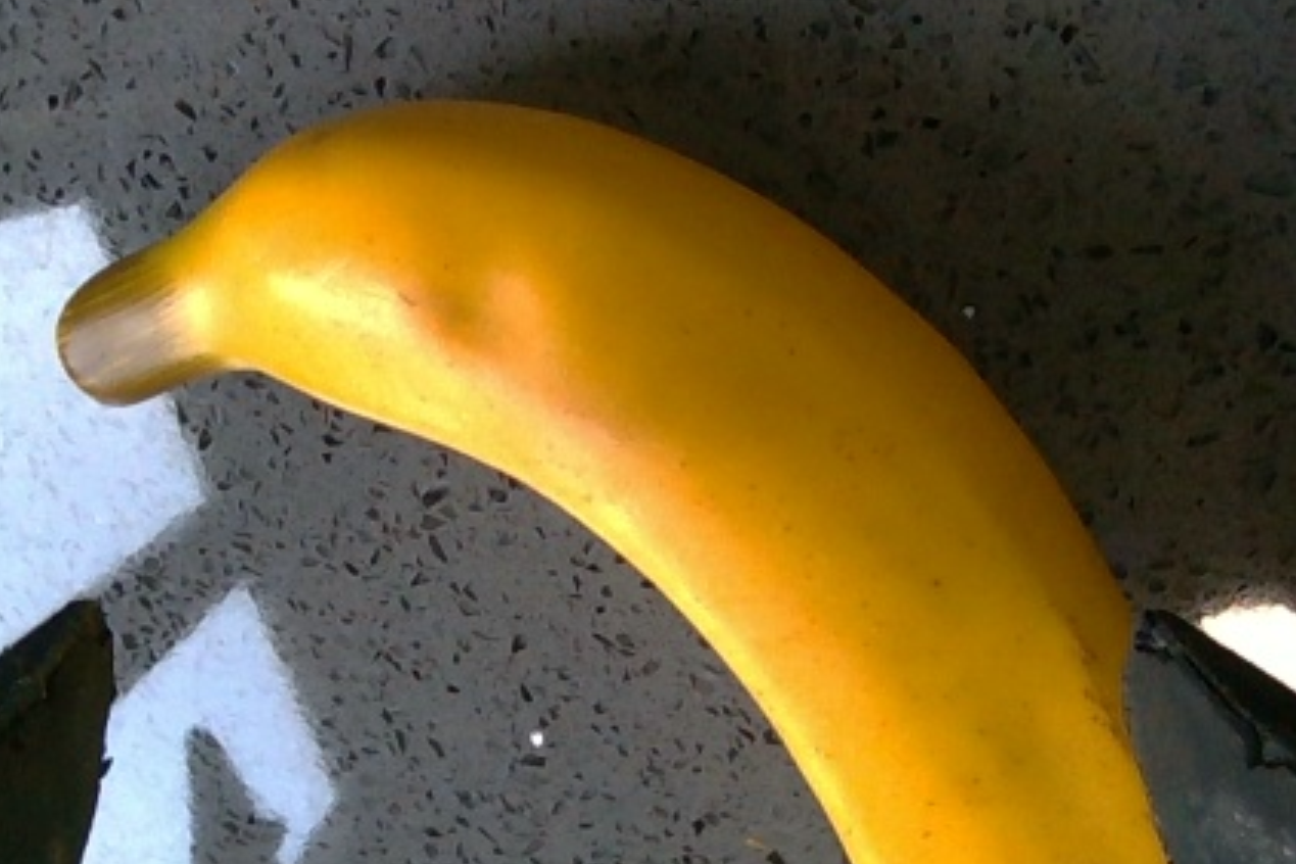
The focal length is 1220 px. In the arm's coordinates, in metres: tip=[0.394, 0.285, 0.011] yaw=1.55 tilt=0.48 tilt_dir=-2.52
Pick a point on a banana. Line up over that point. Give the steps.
Banana: at (534, 292)
Spot straight below the gripper: (657, 573)
Error right in the picture ≈ -0.012 m
Error up in the picture ≈ 0.027 m
Picture right, in the arm's axes = (cos(yaw), sin(yaw)) = (cos(1.55), sin(1.55)) = (0.021, 1.000)
Picture up, in the arm's axes = (-sin(yaw), cos(yaw)) = (-1.000, 0.021)
Move = error right · picture right + error up · picture up = -0.012 · (0.021, 1.000) + 0.027 · (-1.000, 0.021) = (-0.027, -0.011) m
Goal = tip + move = (0.394, 0.285) + (-0.027, -0.011) = (0.367, 0.274) m
Length of the move = √((-0.027)² + (-0.011)²) = 0.029 m
Lined up before moving (within 0.02 m)? 0.029 ≥ 0.02, so no
